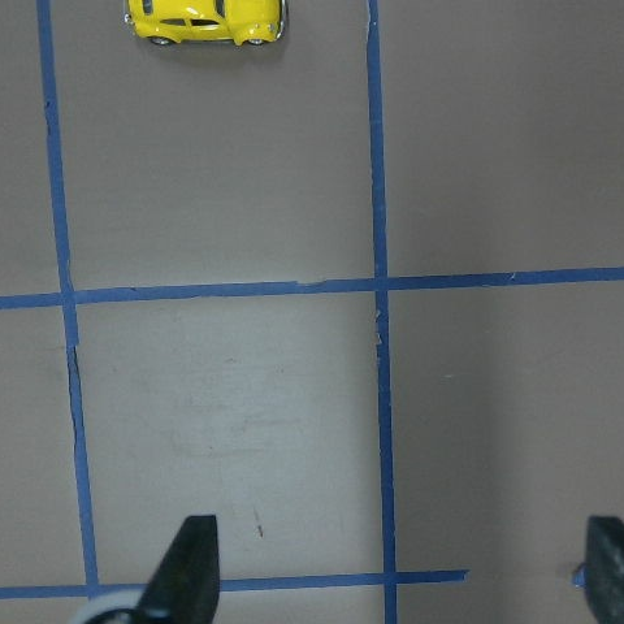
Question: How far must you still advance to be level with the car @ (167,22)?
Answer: Approx. 28.6 centimetres

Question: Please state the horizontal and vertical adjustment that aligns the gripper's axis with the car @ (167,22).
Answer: 14.2 centimetres left, then 23.3 centimetres up

